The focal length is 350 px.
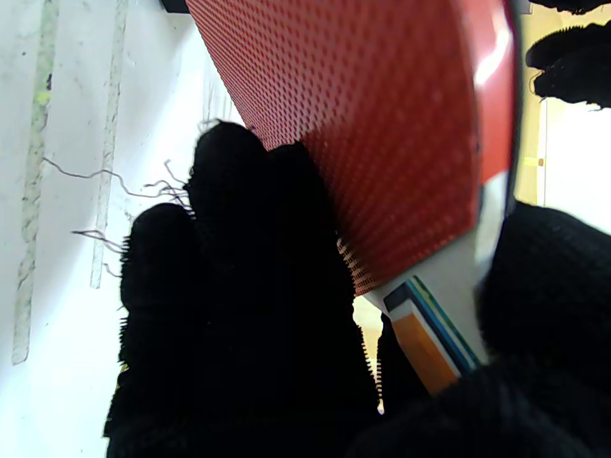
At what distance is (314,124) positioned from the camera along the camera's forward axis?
92 mm

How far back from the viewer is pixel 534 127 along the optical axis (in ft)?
1.637

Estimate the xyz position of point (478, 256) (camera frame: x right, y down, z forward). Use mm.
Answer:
(32, 5, 62)

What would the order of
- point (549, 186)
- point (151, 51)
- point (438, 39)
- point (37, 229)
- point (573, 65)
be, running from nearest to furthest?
point (438, 39), point (573, 65), point (37, 229), point (151, 51), point (549, 186)

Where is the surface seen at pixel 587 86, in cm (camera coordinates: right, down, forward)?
(13.4, -6.8, 15.3)

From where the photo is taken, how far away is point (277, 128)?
12.0 centimetres

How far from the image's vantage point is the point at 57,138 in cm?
20.1

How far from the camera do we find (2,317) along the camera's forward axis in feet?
0.610

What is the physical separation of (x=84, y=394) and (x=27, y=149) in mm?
163

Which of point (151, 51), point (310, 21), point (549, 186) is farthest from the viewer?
point (549, 186)

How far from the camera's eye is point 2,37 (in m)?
0.168

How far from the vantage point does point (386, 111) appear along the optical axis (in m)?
0.064

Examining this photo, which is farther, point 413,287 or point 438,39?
point 413,287

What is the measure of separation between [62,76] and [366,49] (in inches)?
8.01

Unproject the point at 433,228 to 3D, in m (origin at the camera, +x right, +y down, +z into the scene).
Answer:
(0.026, 0.000, 0.067)

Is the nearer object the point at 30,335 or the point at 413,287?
the point at 413,287

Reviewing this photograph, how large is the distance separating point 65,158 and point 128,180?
0.167 feet

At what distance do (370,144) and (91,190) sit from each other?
0.696ft

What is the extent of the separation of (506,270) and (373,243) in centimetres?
3.4

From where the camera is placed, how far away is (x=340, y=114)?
0.079m

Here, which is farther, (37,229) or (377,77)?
(37,229)

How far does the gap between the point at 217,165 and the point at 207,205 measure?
1.1cm

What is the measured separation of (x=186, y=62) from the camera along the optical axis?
30.3 centimetres
